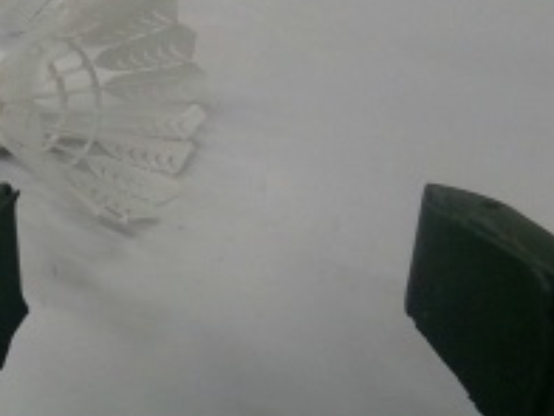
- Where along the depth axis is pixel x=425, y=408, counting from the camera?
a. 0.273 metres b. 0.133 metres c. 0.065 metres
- b
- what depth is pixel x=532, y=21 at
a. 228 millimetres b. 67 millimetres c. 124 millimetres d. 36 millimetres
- a
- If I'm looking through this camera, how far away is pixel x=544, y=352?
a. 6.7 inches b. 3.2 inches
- b
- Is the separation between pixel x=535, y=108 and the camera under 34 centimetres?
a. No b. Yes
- b
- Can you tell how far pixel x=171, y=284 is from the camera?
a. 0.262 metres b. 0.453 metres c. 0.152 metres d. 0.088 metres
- c
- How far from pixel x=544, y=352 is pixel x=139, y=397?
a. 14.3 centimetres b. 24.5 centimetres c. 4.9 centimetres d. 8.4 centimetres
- d
